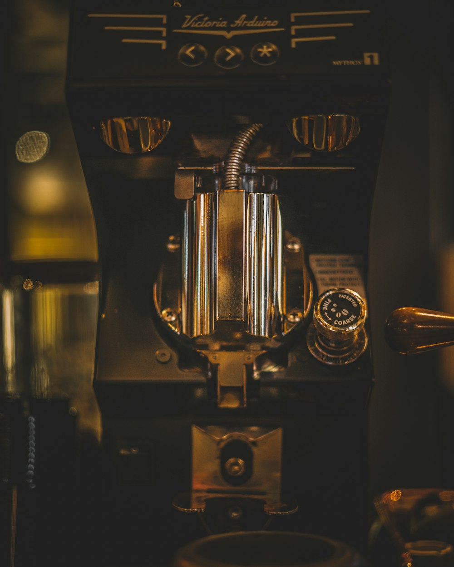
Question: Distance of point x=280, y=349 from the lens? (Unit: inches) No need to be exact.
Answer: 24

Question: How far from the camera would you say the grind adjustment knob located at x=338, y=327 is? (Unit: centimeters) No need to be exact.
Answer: 58

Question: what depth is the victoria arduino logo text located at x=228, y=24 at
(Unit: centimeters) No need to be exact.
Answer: 58

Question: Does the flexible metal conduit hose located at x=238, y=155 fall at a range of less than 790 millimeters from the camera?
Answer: Yes.

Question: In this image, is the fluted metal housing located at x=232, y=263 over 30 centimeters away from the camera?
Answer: Yes.

